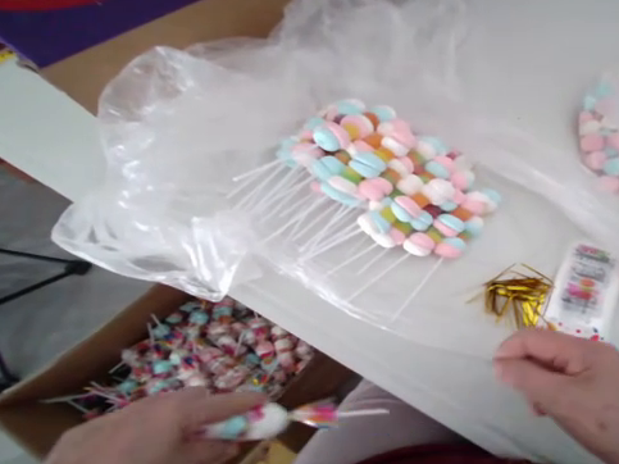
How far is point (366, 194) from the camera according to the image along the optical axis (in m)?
0.360

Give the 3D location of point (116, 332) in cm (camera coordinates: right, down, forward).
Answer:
(-26.8, 19.5, 73.3)

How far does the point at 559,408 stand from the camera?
0.660 ft

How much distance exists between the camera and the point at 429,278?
365mm

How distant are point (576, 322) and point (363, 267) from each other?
200 millimetres

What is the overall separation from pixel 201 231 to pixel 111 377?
1.907ft

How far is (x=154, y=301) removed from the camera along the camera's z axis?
767 millimetres

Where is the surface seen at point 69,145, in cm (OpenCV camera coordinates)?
(-22.3, -11.4, 48.9)

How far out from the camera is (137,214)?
0.386 m

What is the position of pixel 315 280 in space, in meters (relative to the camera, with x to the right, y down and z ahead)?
(0.009, 0.058, 0.385)

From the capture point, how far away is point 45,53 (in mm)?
392

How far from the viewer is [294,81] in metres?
0.428

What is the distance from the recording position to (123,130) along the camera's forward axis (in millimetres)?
409

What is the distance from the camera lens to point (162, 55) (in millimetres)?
379
